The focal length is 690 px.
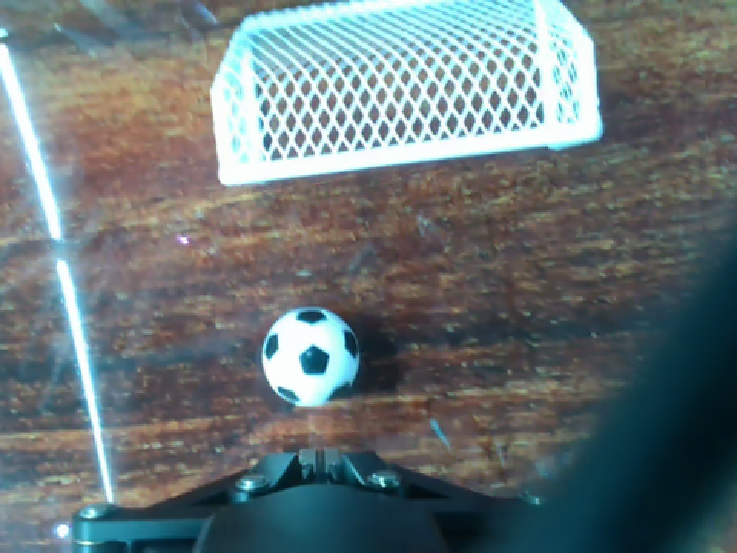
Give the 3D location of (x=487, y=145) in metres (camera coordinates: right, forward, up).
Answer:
(0.034, 0.203, 0.038)

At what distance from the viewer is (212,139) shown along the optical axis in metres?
0.267

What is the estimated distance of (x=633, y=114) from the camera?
0.853 feet

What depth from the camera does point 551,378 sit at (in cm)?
27.2

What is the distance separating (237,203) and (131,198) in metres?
0.043

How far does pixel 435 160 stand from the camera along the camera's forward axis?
10.42 inches

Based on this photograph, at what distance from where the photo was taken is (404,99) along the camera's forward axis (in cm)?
26.1

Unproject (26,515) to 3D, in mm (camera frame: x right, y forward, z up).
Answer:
(-144, 288, -101)

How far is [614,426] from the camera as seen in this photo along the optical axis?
0.273 meters

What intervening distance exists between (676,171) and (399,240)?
0.340 feet

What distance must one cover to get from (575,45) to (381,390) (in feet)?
0.469

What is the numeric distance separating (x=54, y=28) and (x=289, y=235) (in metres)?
0.121

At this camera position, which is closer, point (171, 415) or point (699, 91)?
point (699, 91)

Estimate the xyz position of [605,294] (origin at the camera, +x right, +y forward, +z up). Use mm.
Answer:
(89, 267, -7)

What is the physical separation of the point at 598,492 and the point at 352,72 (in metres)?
0.186

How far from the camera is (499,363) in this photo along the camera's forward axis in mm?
272

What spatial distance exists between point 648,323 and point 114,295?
0.682 feet

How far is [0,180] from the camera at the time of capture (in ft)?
0.890

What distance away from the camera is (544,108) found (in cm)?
25.9
